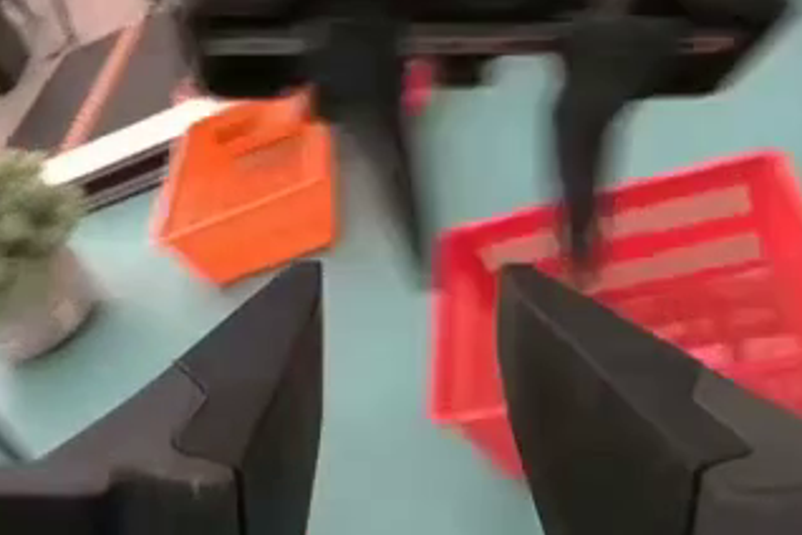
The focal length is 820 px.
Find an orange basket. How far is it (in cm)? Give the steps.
Location: (266, 218)
Edge pixels: (158, 221), (333, 157)
Apparent size = sqrt((333 - 158)^2 + (221 - 157)^2) = 186 px
Real size ≈ 12.3 cm
Depth = focal length * real size / apparent size = 820 * 12.3 / 186 = 54.2 cm
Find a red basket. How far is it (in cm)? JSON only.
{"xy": [725, 276], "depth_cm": 36.7}
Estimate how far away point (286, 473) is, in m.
0.07
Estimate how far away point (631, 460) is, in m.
0.07
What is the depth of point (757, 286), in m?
0.35
